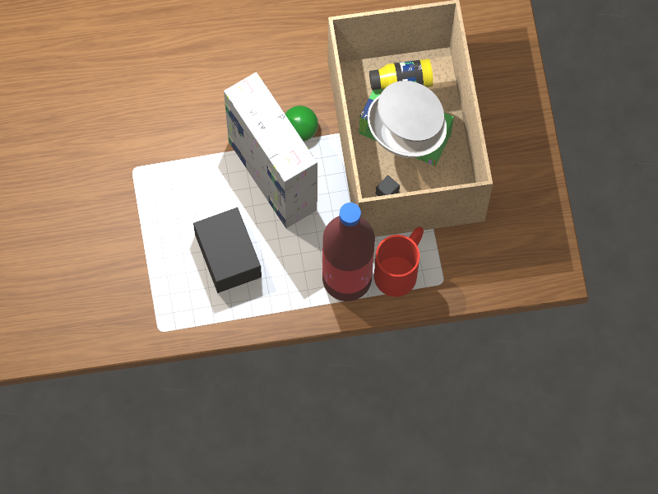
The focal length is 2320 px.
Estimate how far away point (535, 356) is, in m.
4.206
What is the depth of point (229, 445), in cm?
415.0
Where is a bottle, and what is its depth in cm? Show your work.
Location: (402, 73)
Opposite edges: (369, 78), (431, 72)
Size in the image = √((431 − 369)² + (78 − 72)²) = 62 px
Actual size ≈ 9.5 cm
Distance from the camera = focal length × actual size ÷ size in the image = 2320 × 9.5 ÷ 62 = 355.5 cm
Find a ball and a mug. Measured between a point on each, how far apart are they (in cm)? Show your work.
Ball: pixel (303, 121), depth ≈ 357.9 cm
Mug: pixel (397, 263), depth ≈ 356.2 cm
Offset in the image plane ≈ 26.3 cm
Depth offset = 357.9 − 356.2 = 1.7 cm
Straight-line distance = √(offset in the image plane² + depth offset²) = √(26.3² + 1.7²) = 26.4 cm
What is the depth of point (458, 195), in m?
3.454
